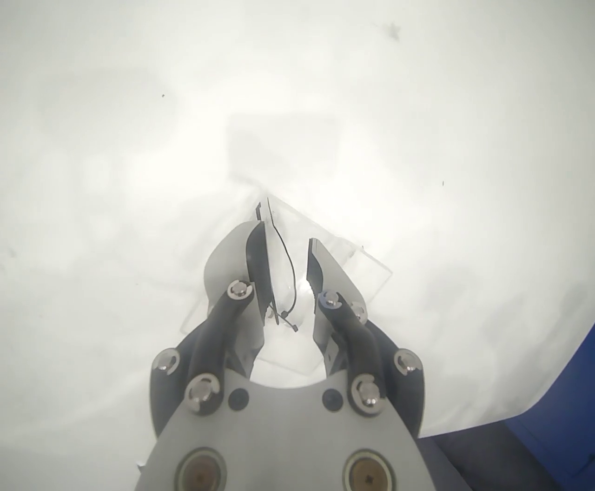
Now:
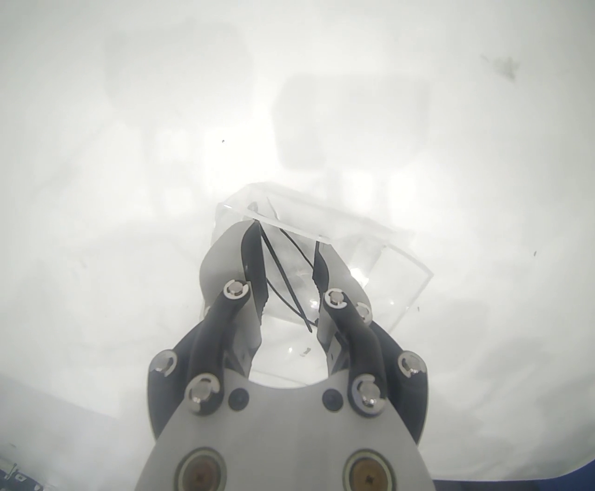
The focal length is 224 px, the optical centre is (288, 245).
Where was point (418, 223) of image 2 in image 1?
[347, 166]
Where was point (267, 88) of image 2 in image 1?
[201, 49]
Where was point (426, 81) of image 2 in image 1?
[333, 43]
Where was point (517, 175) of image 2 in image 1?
[415, 117]
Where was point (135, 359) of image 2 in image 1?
[81, 369]
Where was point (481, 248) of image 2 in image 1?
[401, 184]
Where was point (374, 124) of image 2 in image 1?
[297, 78]
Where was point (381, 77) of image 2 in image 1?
[297, 40]
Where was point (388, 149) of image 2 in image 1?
[312, 100]
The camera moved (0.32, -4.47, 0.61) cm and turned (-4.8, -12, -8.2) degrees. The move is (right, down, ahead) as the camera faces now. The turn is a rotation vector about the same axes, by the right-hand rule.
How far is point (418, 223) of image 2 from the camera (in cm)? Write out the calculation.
Match in image 1: (347, 166)
Lens distortion: small
Without the rotation = (347, 166) rotated by (4.8, 12, 8.2) degrees = (418, 150)
Parallax in y = 150 − 223 = -73 px
Pixels from centre = 150 − 245 = -95 px
Depth = (focal length × move down − pixels from centre × move ahead) / parallax = (224 × (-4.47) − (-95) × 0.61) / (-73) = (-1001.28 − (-57.95)) / (-73) = -943.33 / (-73) = 12.9 cm
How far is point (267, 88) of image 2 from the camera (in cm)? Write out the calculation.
Match in image 1: (201, 49)
Lens distortion: too large to triangulate
Depth by eye ≈ 10.5 cm
